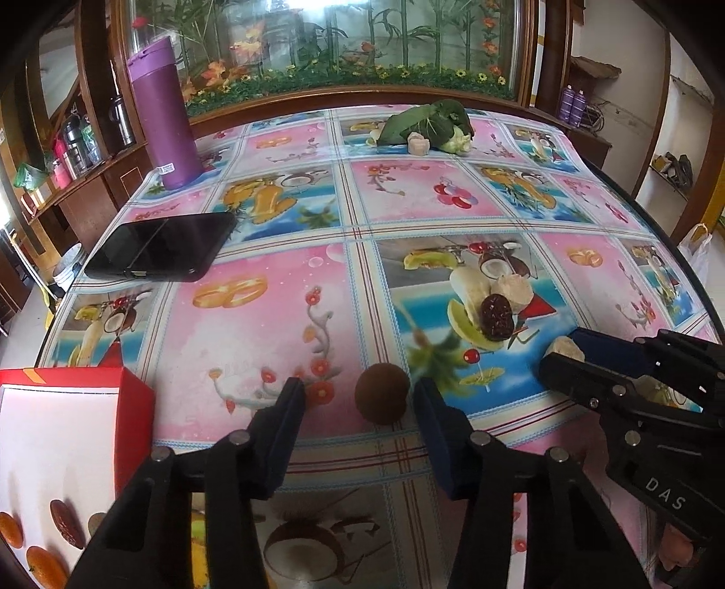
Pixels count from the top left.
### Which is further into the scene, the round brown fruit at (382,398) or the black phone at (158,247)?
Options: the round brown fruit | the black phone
the black phone

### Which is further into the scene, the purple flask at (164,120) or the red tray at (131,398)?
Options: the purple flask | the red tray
the purple flask

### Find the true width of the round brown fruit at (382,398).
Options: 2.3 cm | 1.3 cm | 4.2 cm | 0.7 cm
2.3 cm

